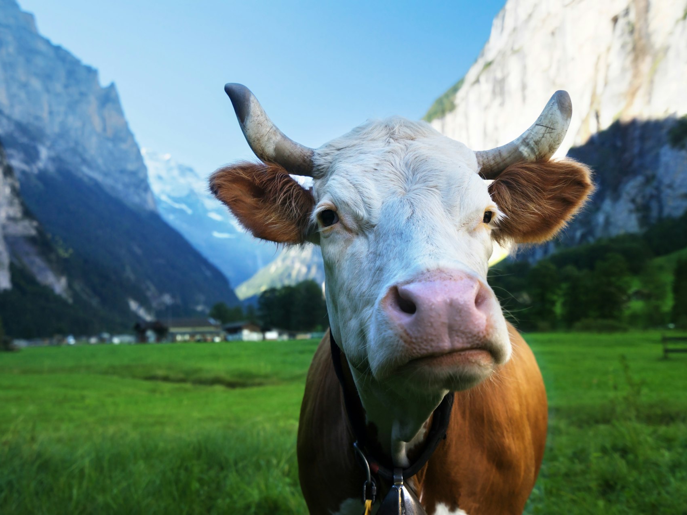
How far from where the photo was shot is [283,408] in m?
13.9

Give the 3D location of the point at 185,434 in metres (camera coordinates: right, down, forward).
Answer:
(-2.95, 3.29, 7.93)

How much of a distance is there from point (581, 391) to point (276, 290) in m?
21.3

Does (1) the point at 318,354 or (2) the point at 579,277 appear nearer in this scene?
(1) the point at 318,354

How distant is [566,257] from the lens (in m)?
26.8

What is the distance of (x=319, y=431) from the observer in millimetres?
2605

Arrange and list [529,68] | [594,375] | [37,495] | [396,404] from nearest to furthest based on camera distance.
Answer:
[396,404] < [37,495] < [594,375] < [529,68]

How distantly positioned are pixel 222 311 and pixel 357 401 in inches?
2972

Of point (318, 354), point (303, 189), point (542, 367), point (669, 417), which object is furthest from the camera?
point (669, 417)

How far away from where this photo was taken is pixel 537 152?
95.4 inches

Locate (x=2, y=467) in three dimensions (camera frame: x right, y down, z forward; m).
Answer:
(-3.90, 2.40, 4.80)

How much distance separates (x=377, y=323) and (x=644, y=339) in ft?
61.4

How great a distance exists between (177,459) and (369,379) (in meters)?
4.72

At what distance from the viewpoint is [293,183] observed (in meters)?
2.43

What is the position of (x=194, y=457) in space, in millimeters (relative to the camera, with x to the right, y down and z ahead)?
(-2013, 2712, 5760)

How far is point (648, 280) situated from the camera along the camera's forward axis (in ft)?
62.5

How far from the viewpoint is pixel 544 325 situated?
646 inches

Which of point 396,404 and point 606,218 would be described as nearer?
point 396,404

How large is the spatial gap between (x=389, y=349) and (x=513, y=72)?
2928 inches

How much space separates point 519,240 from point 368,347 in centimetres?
151

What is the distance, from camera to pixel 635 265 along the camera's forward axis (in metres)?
21.7

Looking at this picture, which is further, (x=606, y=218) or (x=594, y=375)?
(x=606, y=218)

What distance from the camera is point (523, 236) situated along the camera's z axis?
2.65 meters
